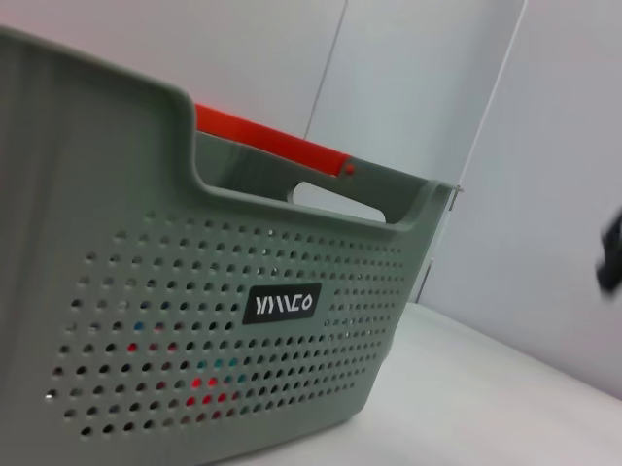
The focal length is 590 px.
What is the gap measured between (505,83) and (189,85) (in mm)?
569

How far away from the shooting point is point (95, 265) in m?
0.24

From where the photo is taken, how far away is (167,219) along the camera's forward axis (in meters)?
0.25

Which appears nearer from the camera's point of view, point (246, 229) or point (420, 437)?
point (246, 229)

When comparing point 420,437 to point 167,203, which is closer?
point 167,203

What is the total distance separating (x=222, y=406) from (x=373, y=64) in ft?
1.63

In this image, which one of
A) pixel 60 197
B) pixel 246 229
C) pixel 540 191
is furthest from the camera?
pixel 540 191

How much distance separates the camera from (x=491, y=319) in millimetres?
911

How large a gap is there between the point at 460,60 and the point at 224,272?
651mm

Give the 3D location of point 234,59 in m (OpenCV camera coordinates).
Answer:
(-0.065, -0.166, 0.556)

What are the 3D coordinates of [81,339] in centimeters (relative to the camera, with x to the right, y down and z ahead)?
(-9.2, 4.2, 24.6)

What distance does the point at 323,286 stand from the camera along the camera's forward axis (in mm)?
348

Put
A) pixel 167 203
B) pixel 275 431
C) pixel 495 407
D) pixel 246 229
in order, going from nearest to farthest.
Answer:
pixel 167 203 → pixel 246 229 → pixel 275 431 → pixel 495 407

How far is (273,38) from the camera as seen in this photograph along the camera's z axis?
1.904 feet

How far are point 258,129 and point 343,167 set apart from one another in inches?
3.93

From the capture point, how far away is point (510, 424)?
1.859 ft

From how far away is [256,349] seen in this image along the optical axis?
32.2cm

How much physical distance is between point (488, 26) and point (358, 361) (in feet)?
2.04

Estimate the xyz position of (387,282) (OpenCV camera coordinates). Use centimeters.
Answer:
(5.7, 3.2, 40.6)

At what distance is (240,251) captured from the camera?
289 mm

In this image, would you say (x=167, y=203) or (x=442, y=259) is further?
(x=442, y=259)

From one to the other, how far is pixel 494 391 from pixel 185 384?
453mm

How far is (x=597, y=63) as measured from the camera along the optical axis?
0.83 metres
